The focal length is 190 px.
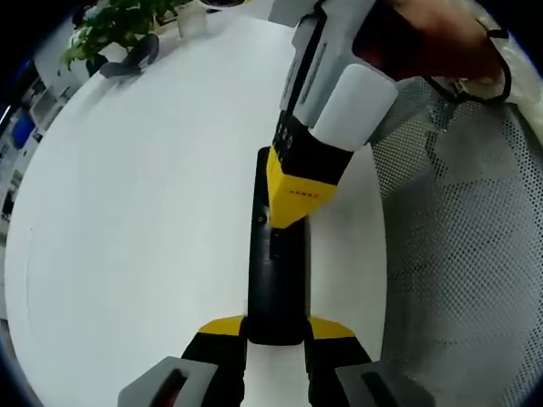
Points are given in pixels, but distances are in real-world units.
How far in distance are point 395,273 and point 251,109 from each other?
23.8cm

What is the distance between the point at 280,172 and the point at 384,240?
114mm

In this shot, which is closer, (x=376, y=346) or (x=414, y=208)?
(x=376, y=346)

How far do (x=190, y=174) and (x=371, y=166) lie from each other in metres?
0.17

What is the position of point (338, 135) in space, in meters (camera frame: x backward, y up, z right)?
(-0.062, 0.024, 0.023)

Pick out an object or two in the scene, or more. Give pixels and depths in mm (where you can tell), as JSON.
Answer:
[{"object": "remote control", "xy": [275, 279], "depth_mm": 120}, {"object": "white table", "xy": [140, 224], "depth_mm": 149}, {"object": "plant", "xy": [122, 19]}, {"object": "mesh chair", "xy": [477, 260]}]

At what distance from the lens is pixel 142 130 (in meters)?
0.20

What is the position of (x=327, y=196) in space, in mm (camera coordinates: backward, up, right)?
(-91, 4, 27)

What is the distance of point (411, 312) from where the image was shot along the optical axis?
5.01 inches

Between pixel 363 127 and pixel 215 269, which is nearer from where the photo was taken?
pixel 363 127

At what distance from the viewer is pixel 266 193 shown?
0.14m

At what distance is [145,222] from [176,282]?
0.06 m

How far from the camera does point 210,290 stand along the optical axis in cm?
12.8

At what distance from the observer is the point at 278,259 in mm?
126

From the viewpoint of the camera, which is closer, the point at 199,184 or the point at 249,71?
the point at 199,184

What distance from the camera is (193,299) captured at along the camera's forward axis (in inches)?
4.92

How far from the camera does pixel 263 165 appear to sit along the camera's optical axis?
0.507 ft

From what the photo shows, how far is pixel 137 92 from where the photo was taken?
0.820 feet
